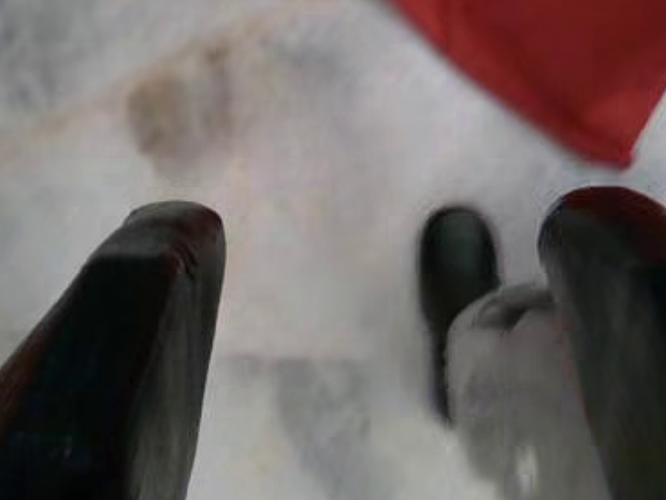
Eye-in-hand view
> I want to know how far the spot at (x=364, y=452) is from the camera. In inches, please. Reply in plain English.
The spot at (x=364, y=452) has a depth from the camera of 26.2 inches.
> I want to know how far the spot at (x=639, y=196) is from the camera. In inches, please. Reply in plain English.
The spot at (x=639, y=196) has a depth from the camera of 3.7 inches.
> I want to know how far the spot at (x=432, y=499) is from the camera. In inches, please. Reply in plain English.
The spot at (x=432, y=499) has a depth from the camera of 26.3 inches.
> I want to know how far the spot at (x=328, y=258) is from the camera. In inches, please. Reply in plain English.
The spot at (x=328, y=258) has a depth from the camera of 25.3 inches.
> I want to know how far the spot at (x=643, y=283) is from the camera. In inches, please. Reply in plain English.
The spot at (x=643, y=283) has a depth from the camera of 3.0 inches.
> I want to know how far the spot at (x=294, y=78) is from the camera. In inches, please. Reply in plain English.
The spot at (x=294, y=78) has a depth from the camera of 24.4 inches.
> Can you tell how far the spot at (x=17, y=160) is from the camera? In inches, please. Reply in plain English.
The camera depth at the spot at (x=17, y=160) is 25.7 inches.
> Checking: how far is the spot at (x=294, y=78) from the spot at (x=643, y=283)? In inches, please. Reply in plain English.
From the spot at (x=294, y=78) to the spot at (x=643, y=283) it is 22.4 inches.
